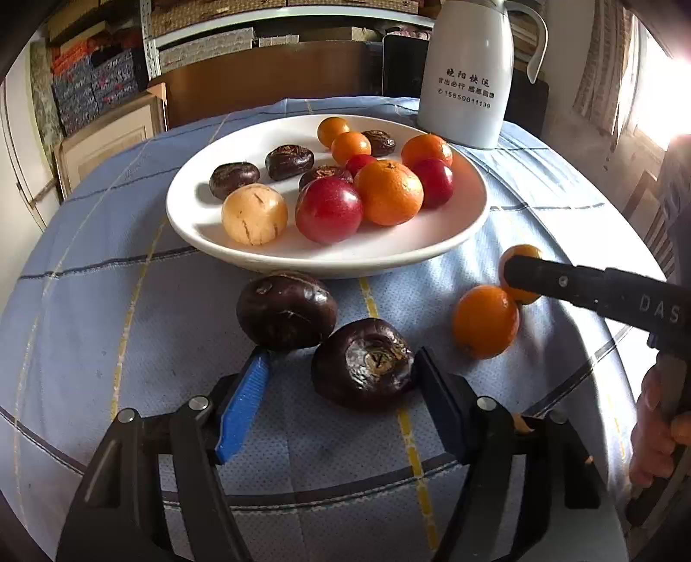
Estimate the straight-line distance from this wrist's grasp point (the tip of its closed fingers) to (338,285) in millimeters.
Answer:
42

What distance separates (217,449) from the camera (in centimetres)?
5.8

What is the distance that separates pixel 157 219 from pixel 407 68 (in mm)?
1076

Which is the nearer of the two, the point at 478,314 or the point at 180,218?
the point at 478,314

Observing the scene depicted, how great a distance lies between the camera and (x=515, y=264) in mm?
123

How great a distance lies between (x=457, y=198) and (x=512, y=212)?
0.266 ft

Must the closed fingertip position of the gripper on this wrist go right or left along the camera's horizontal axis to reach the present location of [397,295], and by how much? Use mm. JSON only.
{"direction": "right", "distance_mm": 33}

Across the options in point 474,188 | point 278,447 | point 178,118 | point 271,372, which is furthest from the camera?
point 178,118

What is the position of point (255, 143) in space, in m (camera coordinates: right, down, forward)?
(-0.093, -0.152, 0.249)

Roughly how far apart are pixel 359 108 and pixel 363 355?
450mm

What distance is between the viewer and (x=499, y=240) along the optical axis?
0.619ft

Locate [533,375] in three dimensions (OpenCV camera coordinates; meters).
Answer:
(0.111, 0.053, 0.118)

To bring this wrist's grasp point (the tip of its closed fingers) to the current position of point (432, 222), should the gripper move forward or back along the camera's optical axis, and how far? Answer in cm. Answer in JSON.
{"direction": "forward", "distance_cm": 5.0}

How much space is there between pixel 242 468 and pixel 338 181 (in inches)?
6.06

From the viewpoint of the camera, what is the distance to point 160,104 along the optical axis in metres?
0.65

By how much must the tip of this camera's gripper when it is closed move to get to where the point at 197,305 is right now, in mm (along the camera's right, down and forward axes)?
(-87, -22, 14)

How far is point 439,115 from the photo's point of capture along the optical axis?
0.31 meters

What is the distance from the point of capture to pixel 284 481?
0.09 meters

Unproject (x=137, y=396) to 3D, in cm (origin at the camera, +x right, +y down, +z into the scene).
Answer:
(-11.3, 6.2, 10.5)

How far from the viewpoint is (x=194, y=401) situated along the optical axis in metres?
0.07

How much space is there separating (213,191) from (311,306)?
0.489ft

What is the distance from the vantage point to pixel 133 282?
0.506 feet

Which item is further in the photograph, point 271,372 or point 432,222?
point 432,222

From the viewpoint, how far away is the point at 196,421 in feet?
0.21

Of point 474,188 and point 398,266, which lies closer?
point 398,266

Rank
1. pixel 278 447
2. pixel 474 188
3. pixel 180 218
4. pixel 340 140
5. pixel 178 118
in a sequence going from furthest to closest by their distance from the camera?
pixel 178 118 > pixel 340 140 > pixel 474 188 > pixel 180 218 > pixel 278 447

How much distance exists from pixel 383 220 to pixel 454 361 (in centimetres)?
9.4
